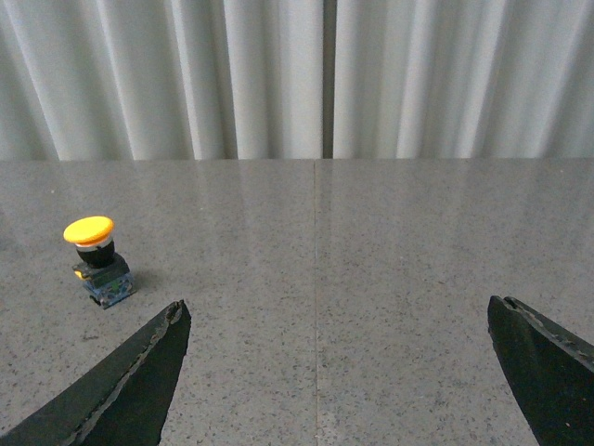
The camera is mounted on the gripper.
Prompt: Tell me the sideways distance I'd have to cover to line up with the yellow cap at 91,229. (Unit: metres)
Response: 0.184 to the left

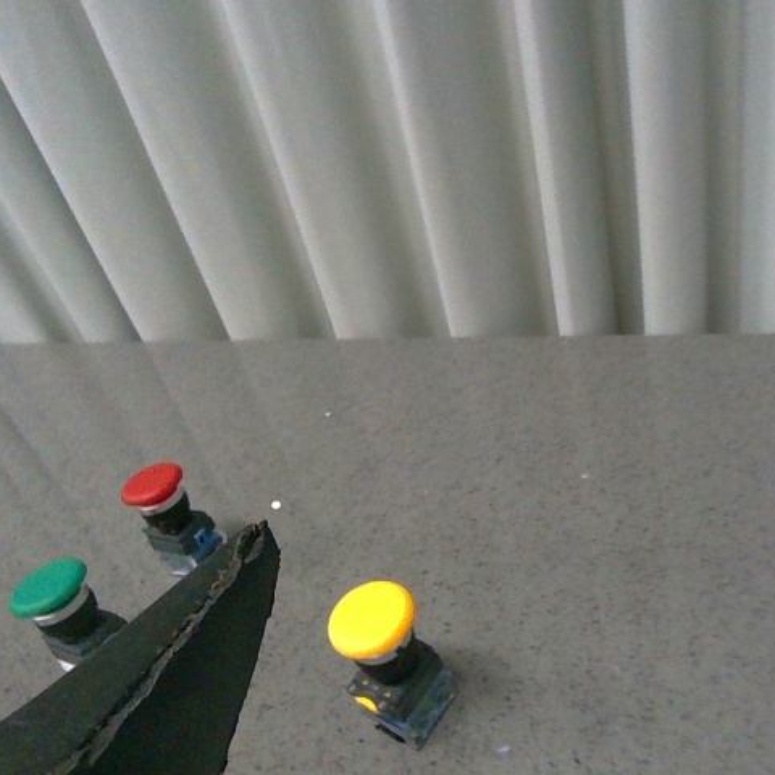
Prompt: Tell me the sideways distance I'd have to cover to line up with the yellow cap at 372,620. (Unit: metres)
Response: 0.047 to the left

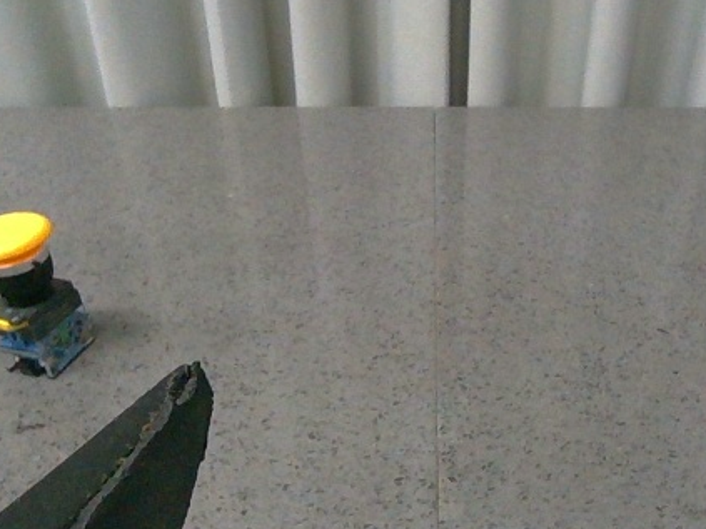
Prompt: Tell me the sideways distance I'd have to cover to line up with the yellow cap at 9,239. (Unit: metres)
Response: 0.190 to the left

